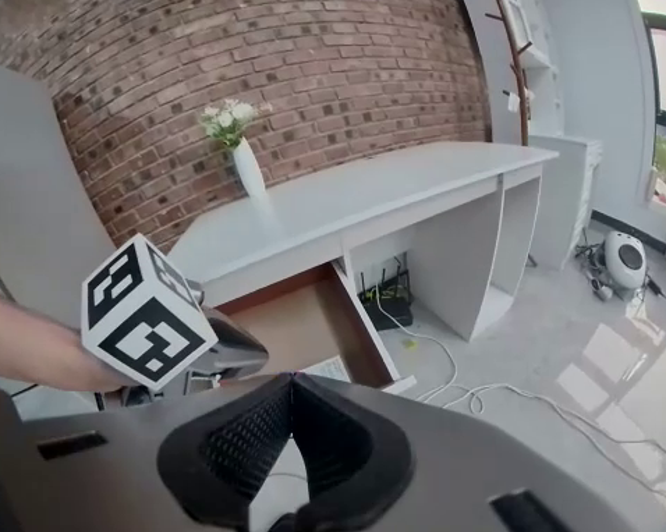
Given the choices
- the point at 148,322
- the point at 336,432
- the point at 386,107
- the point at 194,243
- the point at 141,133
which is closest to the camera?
the point at 336,432

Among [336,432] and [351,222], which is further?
[351,222]

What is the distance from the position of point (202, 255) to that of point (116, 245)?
671 millimetres

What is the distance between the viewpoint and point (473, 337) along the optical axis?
853 mm

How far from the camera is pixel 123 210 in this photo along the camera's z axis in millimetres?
544

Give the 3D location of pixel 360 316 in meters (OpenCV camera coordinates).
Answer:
(0.049, 0.088, 0.367)

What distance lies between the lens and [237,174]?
697mm

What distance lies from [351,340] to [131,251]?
401mm

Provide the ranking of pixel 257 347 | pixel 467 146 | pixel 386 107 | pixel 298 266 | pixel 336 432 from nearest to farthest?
pixel 336 432 < pixel 257 347 < pixel 298 266 < pixel 467 146 < pixel 386 107

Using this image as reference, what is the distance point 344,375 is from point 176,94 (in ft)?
3.193

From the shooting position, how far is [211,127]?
50.5 cm

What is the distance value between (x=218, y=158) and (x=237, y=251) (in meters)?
0.575

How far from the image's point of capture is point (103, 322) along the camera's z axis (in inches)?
2.96

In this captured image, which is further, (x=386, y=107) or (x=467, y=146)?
(x=386, y=107)

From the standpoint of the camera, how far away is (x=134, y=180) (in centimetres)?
52.9

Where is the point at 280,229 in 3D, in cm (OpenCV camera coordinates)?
(-8.2, -5.9, 32.6)

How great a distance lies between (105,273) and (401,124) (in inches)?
45.22

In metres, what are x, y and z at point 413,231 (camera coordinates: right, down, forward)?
(0.371, -0.157, 0.968)

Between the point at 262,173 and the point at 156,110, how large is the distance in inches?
17.82

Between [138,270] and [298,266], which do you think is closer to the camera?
[138,270]

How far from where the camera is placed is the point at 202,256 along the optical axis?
0.309m

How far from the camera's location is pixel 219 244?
1.116 feet

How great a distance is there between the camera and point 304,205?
412 mm
